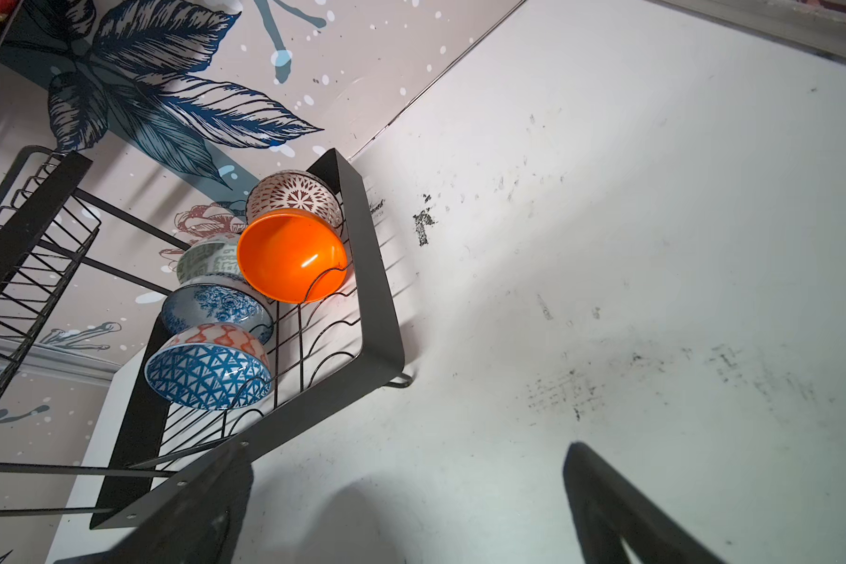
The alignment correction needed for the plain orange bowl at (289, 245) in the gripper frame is 13 cm left and 4 cm down.
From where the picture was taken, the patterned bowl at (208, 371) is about 37 cm away.
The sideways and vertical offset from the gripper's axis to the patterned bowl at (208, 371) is 23 cm left and 17 cm down.
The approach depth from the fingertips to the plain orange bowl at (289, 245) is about 27 cm.
